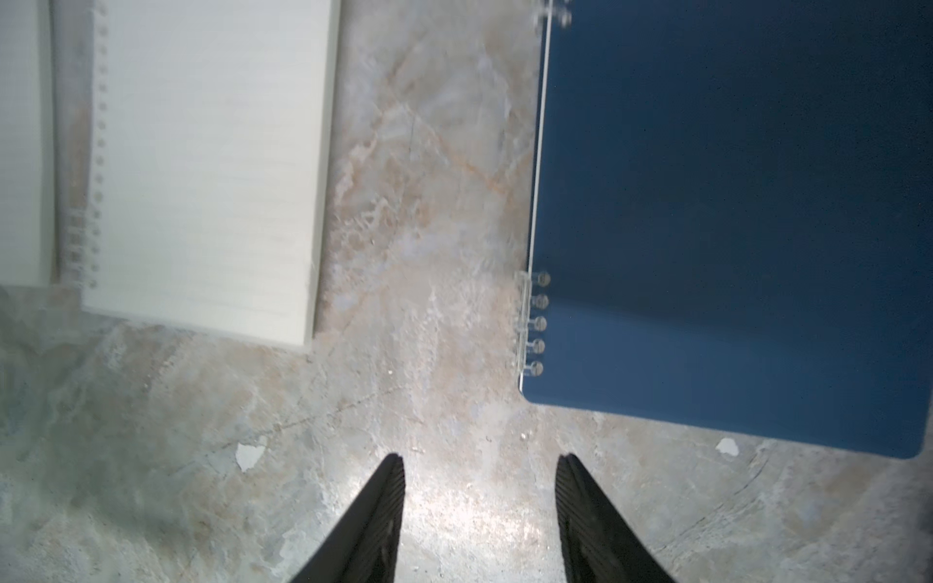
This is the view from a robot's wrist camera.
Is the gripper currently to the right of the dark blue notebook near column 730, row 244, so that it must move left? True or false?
False.
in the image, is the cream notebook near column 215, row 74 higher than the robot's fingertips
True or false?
True.
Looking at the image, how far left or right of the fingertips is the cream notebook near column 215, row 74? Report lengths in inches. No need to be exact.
Left: 6 in.
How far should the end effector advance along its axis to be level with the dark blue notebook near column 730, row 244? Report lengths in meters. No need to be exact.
0.07 m.
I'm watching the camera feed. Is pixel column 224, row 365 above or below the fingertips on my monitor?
Above.
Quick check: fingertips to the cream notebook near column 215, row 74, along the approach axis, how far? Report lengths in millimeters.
145 mm.
